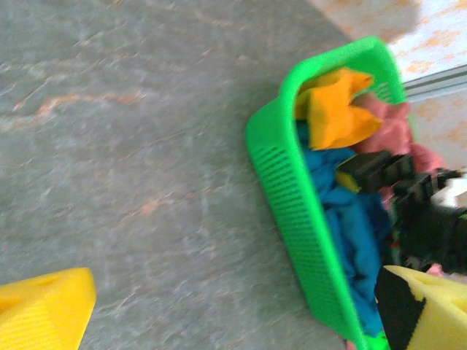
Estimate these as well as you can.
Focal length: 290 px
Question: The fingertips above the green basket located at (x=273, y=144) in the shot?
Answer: No.

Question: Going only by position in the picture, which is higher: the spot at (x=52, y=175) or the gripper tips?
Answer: In the picture, the spot at (x=52, y=175) appears higher than the gripper tips.

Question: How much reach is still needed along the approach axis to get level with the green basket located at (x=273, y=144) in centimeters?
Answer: 19.7 cm.

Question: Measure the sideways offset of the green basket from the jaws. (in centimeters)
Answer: That's 3.8 cm to the right.

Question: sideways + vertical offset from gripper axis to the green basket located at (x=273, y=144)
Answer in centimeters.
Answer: It's 3.8 cm to the right and 2.2 cm down.

